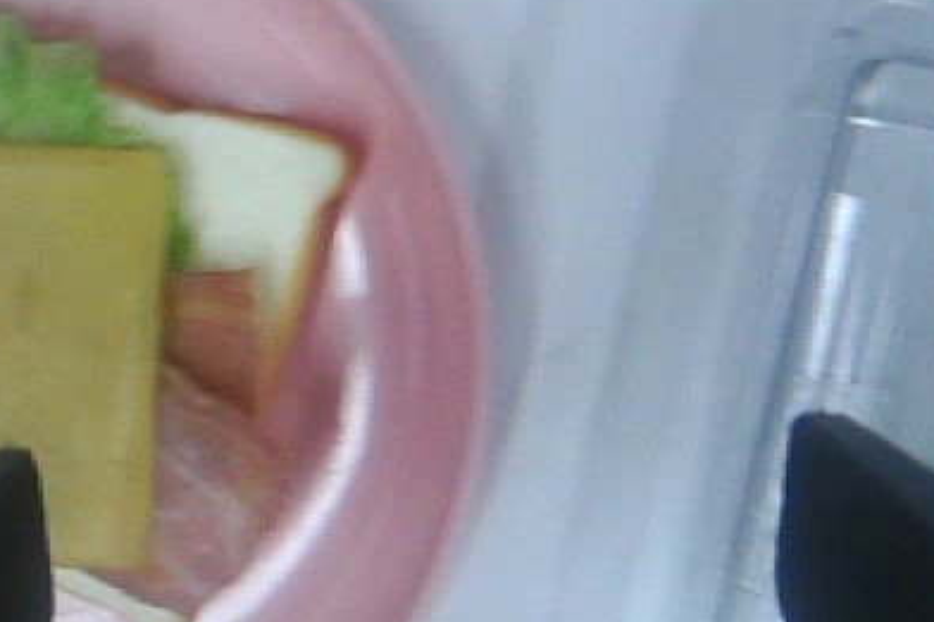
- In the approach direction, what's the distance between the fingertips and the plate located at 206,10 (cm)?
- 15.5 centimetres
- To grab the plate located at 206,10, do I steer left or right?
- left
